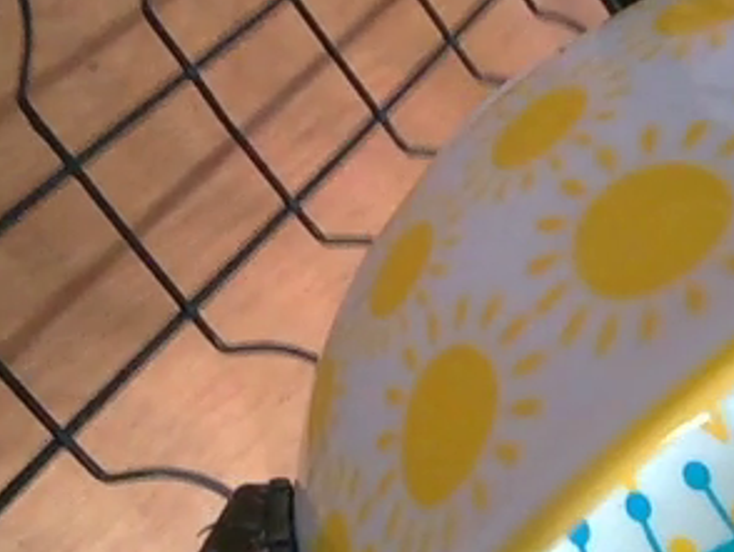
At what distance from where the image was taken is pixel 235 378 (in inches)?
8.98

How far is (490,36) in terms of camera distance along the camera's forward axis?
0.975 feet

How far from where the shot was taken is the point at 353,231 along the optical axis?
254 millimetres

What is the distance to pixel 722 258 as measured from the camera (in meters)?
0.062

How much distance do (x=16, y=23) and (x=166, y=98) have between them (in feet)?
0.124

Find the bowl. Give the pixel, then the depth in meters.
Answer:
(652, 226), 0.068 meters

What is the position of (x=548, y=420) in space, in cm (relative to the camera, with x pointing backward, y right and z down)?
(-6.3, 1.1, 0.9)

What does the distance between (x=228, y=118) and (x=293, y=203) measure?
2.7cm

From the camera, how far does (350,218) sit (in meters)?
0.254

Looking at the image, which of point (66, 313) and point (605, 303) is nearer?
point (605, 303)

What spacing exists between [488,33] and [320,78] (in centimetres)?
6.7

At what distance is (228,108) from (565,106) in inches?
6.34

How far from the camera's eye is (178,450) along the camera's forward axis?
0.711 feet

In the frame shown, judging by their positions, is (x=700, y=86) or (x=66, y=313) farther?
(x=66, y=313)

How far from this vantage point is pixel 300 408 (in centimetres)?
23.7

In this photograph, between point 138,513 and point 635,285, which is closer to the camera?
point 635,285

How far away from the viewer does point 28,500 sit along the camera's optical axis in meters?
0.196

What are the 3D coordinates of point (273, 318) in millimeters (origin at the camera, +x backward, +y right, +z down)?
(-236, -23, 10)
